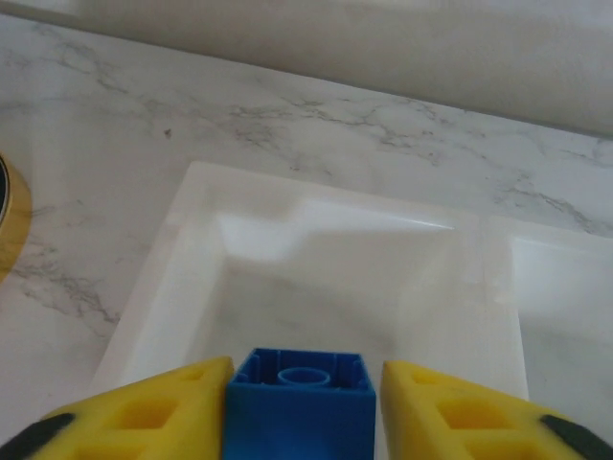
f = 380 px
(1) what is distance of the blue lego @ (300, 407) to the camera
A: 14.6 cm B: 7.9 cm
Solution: B: 7.9 cm
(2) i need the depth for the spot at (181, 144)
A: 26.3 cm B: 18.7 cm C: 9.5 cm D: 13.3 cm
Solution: A: 26.3 cm
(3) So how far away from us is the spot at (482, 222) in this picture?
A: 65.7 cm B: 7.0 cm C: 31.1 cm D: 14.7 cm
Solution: D: 14.7 cm
